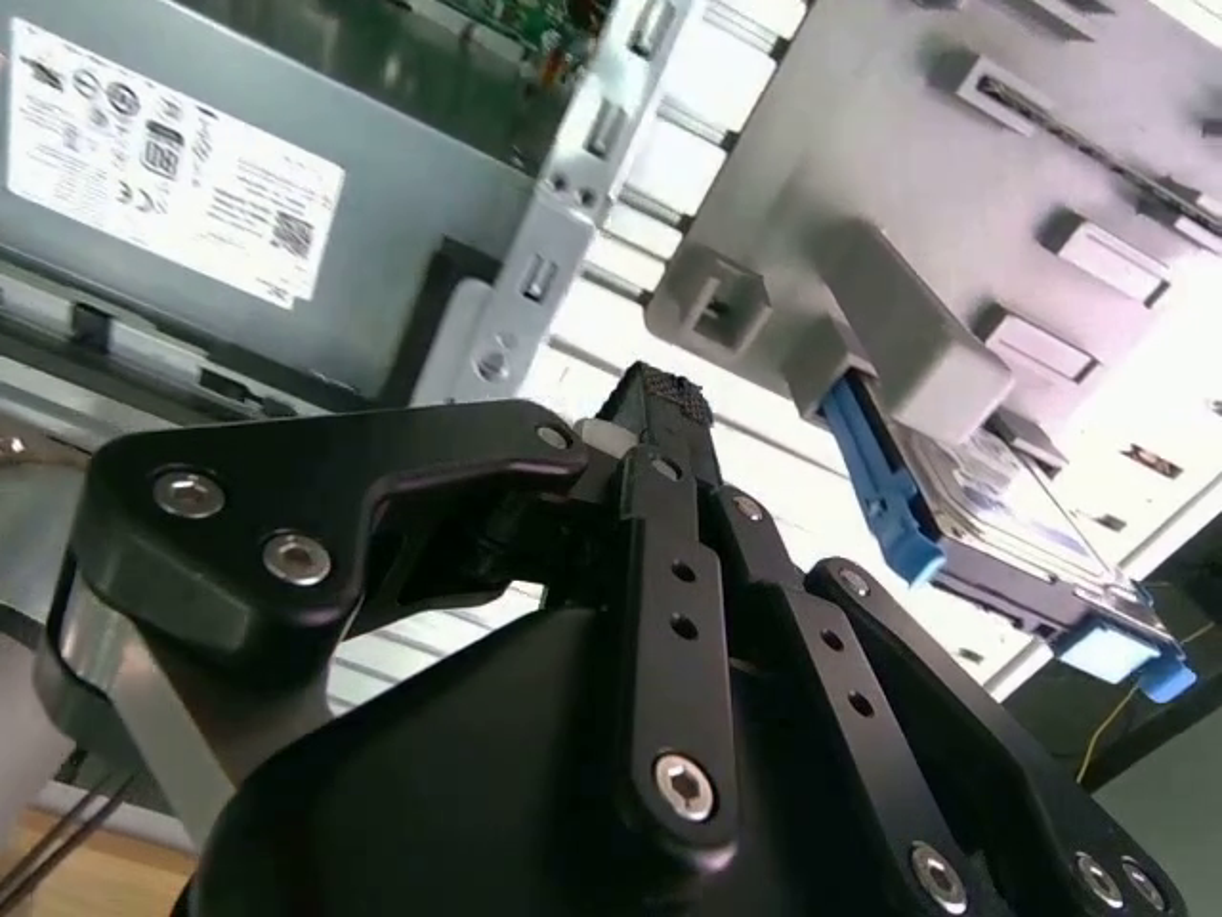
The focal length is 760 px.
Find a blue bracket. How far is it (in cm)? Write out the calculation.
Position in the image: (884, 488)
Edges: (856, 492), (907, 471)
Size in pixels = sqrt((907 - 856)^2 + (492 - 471)^2) = 55 px
Actual size ≈ 2.1 cm
Distance from the camera = focal length * actual size / size in pixels = 760 * 2.1 / 55 = 29.0 cm
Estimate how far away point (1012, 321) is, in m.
0.34
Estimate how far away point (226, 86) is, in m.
0.18
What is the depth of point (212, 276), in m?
0.20
